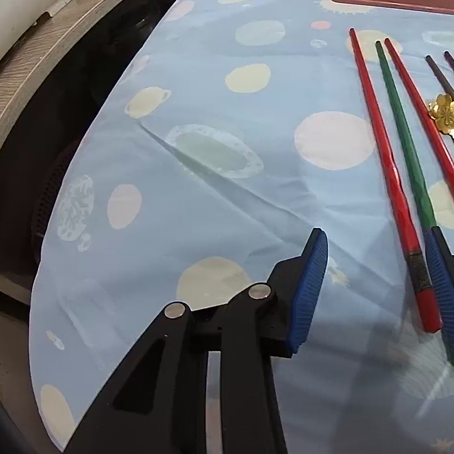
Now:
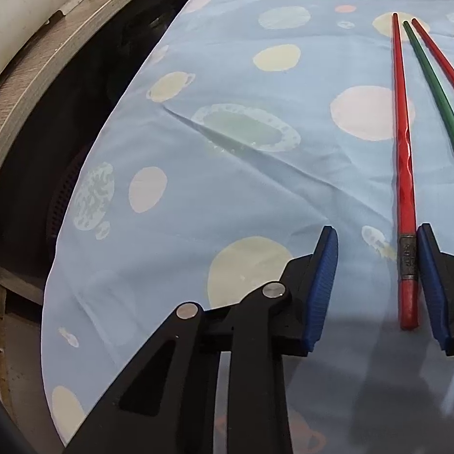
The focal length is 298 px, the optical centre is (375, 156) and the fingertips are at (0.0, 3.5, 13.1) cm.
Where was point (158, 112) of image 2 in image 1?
[135, 129]
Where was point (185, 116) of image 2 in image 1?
[159, 136]
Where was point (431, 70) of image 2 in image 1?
[396, 95]
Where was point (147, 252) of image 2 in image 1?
[124, 265]
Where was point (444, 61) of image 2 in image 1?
[411, 85]
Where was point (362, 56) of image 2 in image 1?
[330, 78]
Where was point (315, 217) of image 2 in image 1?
[272, 240]
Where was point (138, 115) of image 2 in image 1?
[117, 128]
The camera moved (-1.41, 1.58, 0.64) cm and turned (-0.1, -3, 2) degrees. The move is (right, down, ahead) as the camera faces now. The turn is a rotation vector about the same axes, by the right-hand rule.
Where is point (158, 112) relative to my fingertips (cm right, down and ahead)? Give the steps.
Match in image 1: (135, 129)
Lens distortion: too large to triangulate
Estimated depth ≈ 16.7 cm
Right of the camera ≈ -15.2 cm
Down from the camera ≈ -3.1 cm
From the fingertips = (right, down, depth) - fingertips = (-15.2, -3.1, 16.7) - (0.0, 3.5, 13.1) = (-15.2, -6.6, 3.6) cm
Would the fingertips close on that exact spot? no
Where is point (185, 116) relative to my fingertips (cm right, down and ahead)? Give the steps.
Match in image 1: (159, 136)
Lens distortion: too large to triangulate
Estimated depth ≈ 16.4 cm
Right of the camera ≈ -12.3 cm
Down from the camera ≈ -2.6 cm
From the fingertips = (right, down, depth) - fingertips = (-12.3, -2.6, 16.4) - (0.0, 3.5, 13.1) = (-12.3, -6.1, 3.3) cm
Would the fingertips close on that exact spot? no
